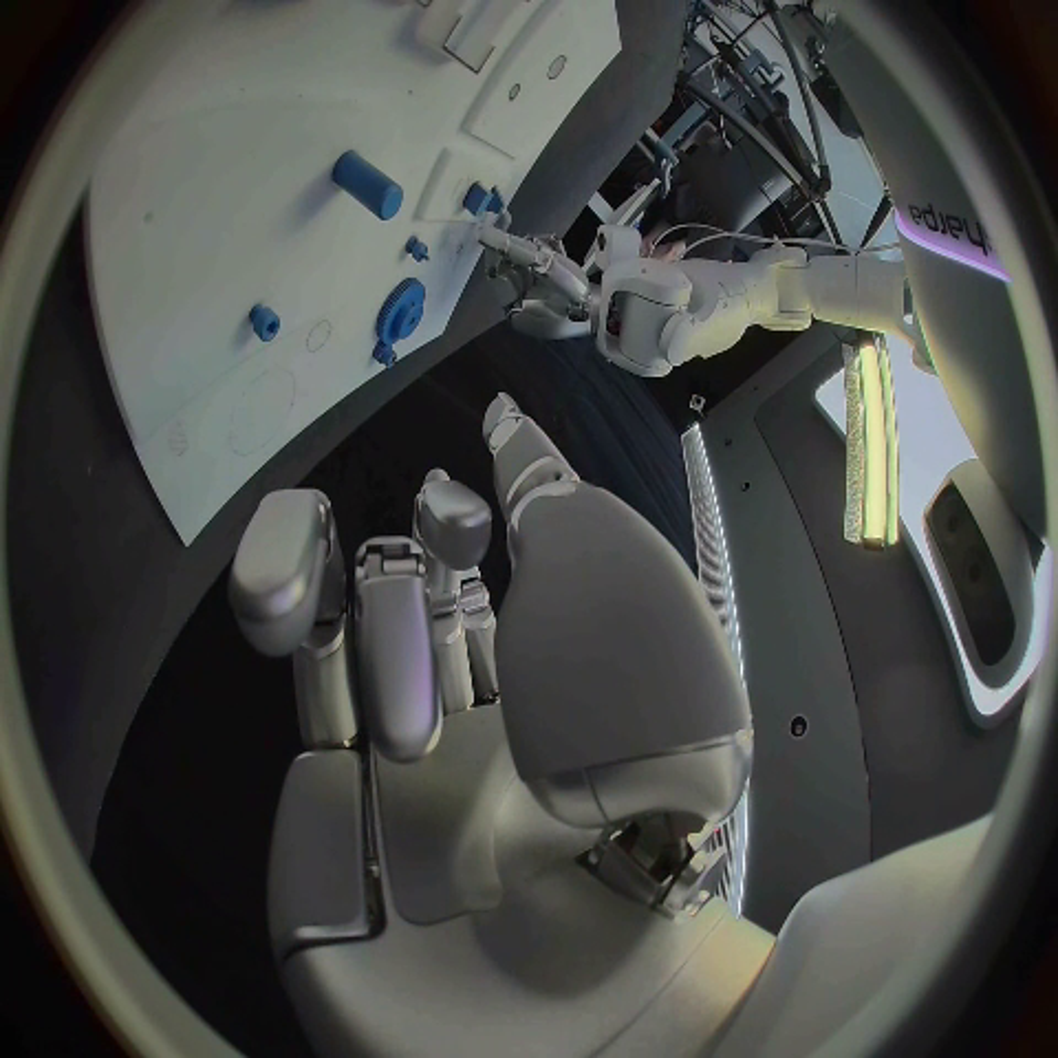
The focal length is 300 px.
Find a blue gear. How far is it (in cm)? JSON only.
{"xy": [406, 307], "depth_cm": 24.1}
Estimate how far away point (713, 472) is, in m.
2.44
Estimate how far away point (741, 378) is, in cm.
266.2
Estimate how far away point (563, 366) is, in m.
1.47
